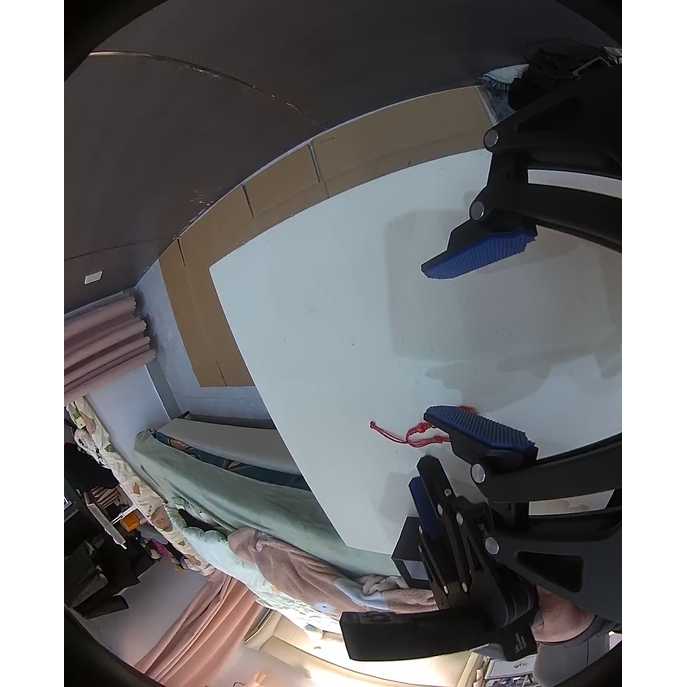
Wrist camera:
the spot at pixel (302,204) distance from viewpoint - 631 mm
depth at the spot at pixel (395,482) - 243 mm
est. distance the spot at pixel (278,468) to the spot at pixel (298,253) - 639 mm
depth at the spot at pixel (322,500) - 306 mm
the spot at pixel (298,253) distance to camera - 186 mm
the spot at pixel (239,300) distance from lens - 227 mm
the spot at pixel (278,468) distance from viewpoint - 644 mm
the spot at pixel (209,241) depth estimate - 804 mm
